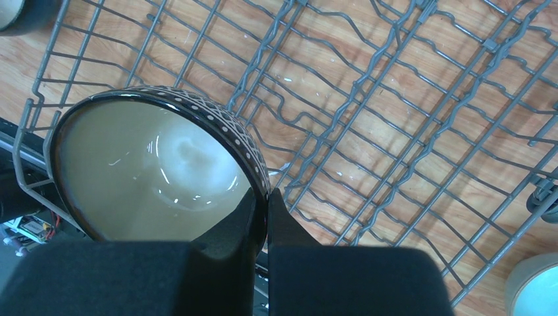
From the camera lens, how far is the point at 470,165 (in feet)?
1.02

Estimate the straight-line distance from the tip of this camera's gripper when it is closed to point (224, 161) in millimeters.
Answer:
39

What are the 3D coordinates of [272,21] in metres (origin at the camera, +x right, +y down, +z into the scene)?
(-0.005, -0.152, 0.318)

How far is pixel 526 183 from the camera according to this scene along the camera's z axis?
11.84 inches

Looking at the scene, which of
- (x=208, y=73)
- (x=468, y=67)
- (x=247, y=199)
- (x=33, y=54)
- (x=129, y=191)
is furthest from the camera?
(x=33, y=54)

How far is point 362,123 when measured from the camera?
32.2 centimetres

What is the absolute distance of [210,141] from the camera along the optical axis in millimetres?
170

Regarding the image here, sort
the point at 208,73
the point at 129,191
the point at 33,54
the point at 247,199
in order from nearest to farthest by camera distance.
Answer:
the point at 247,199 < the point at 129,191 < the point at 208,73 < the point at 33,54

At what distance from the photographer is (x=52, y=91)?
0.38 m

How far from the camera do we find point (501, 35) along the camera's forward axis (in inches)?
11.15

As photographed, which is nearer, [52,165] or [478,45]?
[52,165]

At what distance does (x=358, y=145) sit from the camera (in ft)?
1.07

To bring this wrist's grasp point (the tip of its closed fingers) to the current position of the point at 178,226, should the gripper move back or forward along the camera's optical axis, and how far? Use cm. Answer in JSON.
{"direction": "forward", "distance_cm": 2.9}

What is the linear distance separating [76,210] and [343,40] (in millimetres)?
287

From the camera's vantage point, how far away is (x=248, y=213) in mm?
105

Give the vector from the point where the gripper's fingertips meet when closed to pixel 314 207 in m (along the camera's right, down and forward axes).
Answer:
(0.053, 0.044, 0.200)

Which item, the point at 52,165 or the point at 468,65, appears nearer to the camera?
the point at 52,165

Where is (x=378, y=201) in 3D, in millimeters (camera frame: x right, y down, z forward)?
(121, 53, 334)

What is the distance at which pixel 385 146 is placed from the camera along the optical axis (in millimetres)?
322

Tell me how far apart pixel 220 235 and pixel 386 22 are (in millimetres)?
302

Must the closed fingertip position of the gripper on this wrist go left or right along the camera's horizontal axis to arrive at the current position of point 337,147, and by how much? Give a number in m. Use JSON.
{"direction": "right", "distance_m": 0.077}

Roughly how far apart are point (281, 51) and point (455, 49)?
18.3 centimetres

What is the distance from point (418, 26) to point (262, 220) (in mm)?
285

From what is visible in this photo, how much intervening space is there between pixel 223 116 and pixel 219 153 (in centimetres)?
5.4

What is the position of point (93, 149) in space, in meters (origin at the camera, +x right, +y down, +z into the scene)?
(-0.096, -0.004, 0.148)

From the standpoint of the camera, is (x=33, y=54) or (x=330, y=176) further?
(x=33, y=54)

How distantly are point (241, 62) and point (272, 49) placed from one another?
0.136 feet
